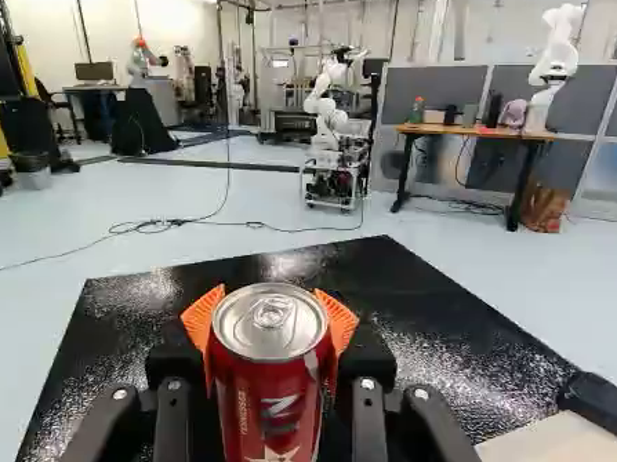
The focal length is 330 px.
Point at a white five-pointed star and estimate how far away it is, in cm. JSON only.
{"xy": [275, 461], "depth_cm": 16.6}
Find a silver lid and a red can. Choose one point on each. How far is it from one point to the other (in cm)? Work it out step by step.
Silver lid: pixel (265, 322), depth ≈ 15.3 cm
Red can: pixel (271, 353), depth ≈ 13.8 cm
Gap across the image ≈ 1.0 cm
Depth gap = 15.3 − 13.8 = 1.5 cm
Straight-line distance = √(gap across the image² + depth gap²) = √(1.0² + 1.5²) = 1.8 cm
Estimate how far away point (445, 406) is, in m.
0.119
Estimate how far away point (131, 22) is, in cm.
645.0
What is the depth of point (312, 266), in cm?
47.6
